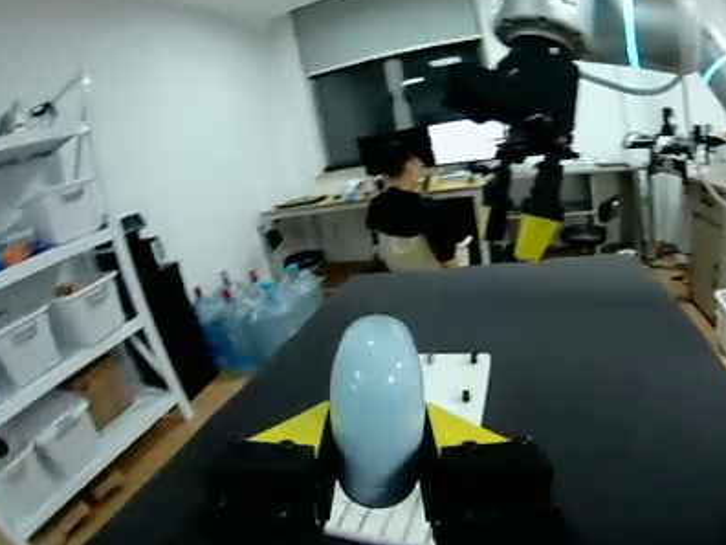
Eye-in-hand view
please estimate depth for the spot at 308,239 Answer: Roughly 3427 mm
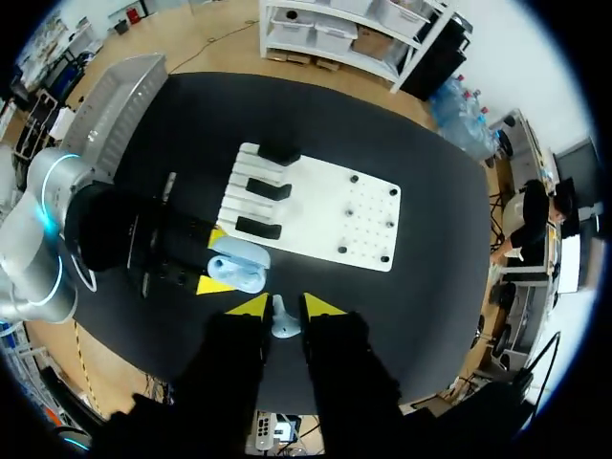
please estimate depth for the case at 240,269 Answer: Roughly 160 mm
